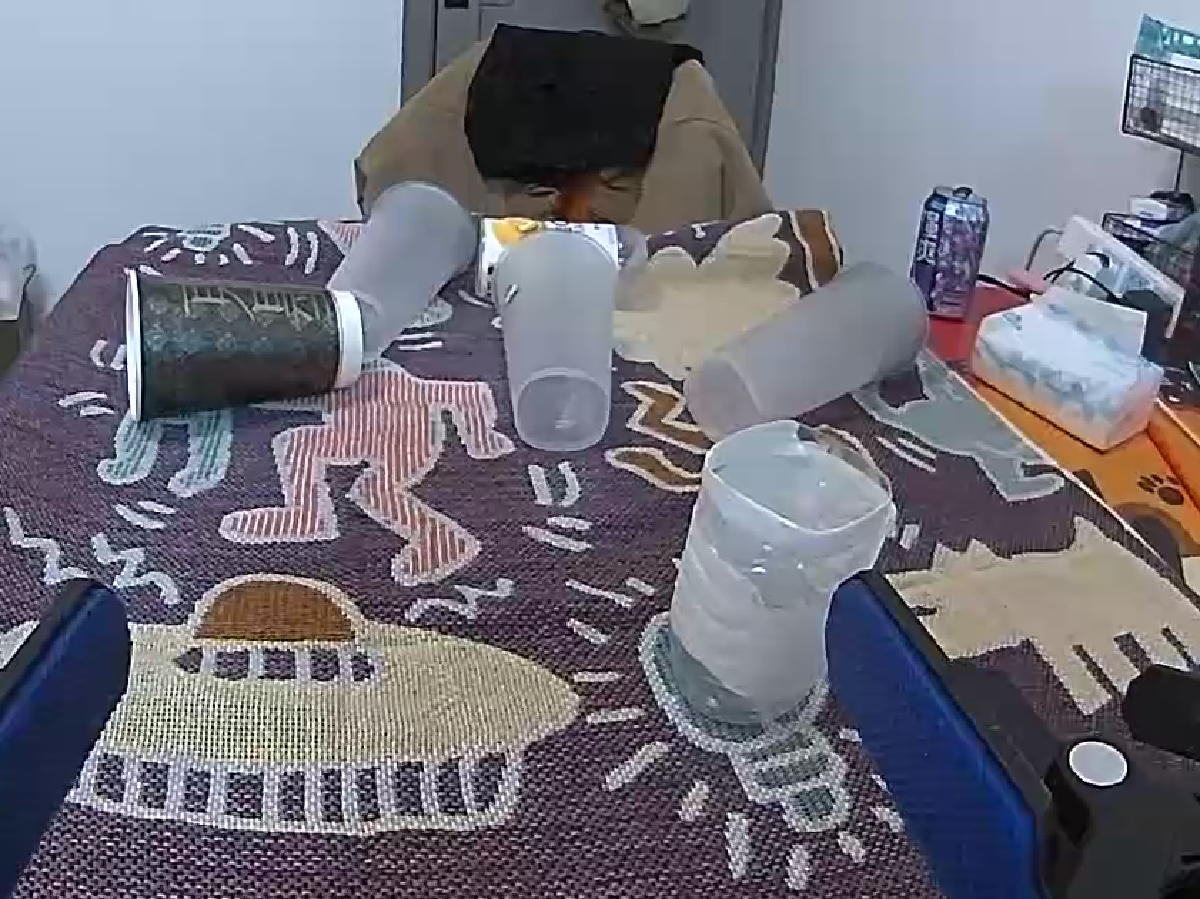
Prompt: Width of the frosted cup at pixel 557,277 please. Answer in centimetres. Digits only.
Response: 6.5

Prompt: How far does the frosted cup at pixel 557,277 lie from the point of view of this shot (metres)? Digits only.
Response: 0.562

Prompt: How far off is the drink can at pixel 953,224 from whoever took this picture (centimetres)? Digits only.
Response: 69.6

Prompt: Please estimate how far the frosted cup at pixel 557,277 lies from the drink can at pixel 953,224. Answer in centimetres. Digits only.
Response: 40.3

